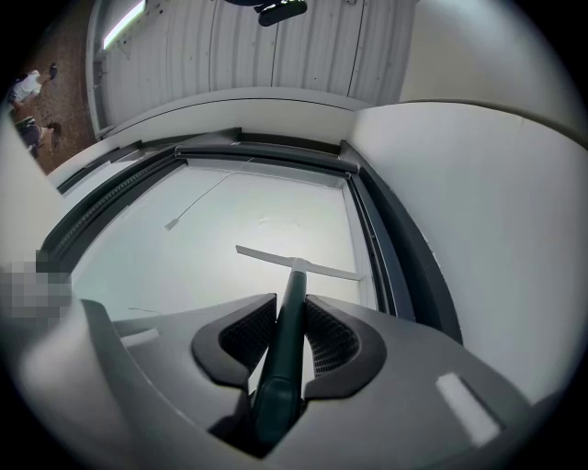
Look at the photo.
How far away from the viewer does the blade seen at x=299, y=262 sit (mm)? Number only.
170
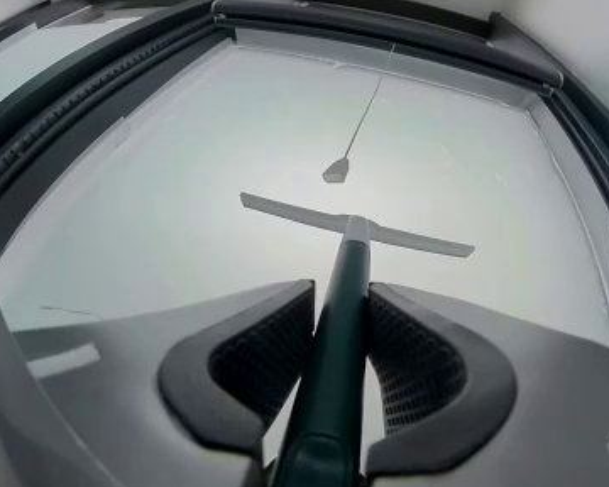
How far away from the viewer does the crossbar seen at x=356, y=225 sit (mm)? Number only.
171
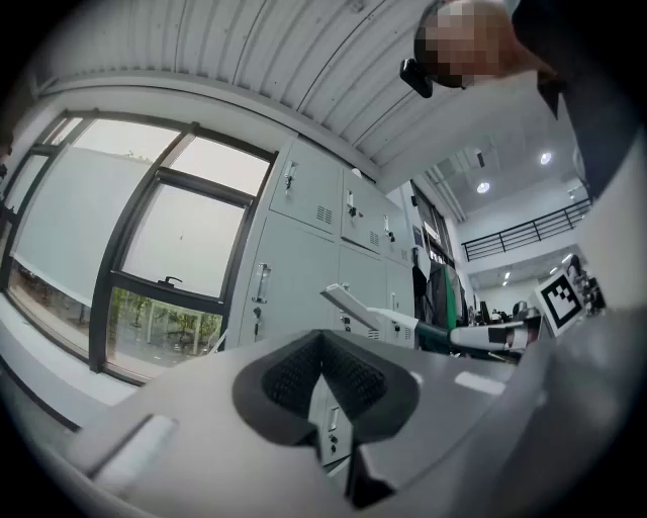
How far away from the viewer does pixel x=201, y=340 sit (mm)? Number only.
789
